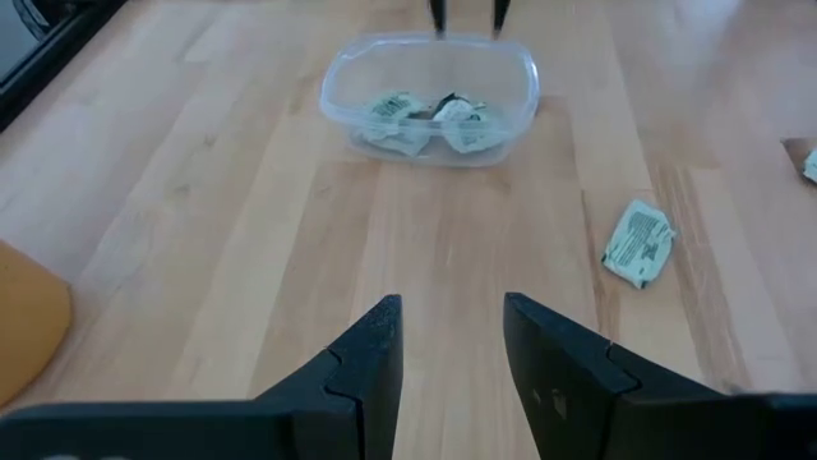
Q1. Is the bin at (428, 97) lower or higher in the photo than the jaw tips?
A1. higher

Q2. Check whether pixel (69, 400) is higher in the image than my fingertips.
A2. no

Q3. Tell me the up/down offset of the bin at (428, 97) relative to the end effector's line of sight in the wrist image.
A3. up by 4.5 centimeters

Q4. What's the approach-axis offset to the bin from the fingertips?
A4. around 25.5 centimeters

